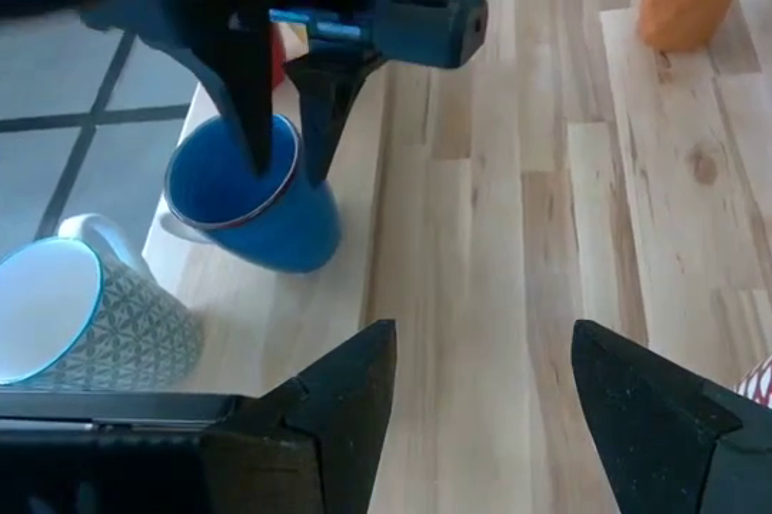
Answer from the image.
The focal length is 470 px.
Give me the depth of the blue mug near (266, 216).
The blue mug near (266, 216) appears at a camera distance of 0.260 meters.
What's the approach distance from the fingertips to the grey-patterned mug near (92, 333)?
The remaining forward travel before the fingers are even with the grey-patterned mug near (92, 333) is 0.120 meters.
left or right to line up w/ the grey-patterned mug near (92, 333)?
The side of the gripper that the grey-patterned mug near (92, 333) is on is the left.
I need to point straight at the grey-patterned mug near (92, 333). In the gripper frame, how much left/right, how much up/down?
The sideways and vertical offset from the gripper's axis to the grey-patterned mug near (92, 333) is 0.202 meters to the left and 0.065 meters down.
